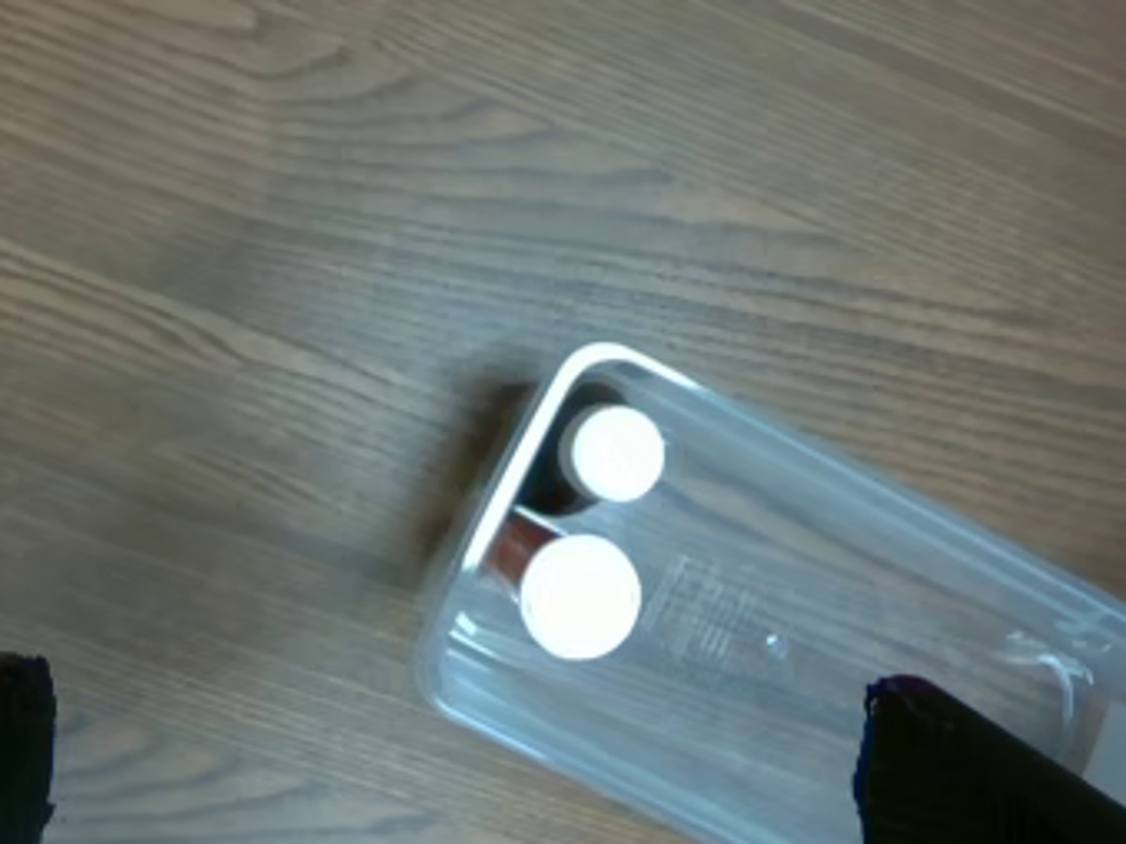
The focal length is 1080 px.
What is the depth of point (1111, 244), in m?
0.494
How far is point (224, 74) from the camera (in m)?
0.434
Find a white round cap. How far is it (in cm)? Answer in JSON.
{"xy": [576, 596], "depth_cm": 30.1}
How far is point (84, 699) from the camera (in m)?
0.411
